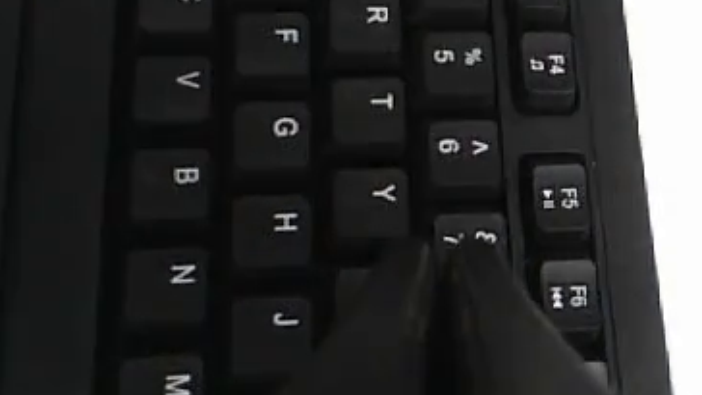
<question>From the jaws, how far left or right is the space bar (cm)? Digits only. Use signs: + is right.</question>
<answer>-6.9</answer>
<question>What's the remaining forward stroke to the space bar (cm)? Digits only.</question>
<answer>5.0</answer>
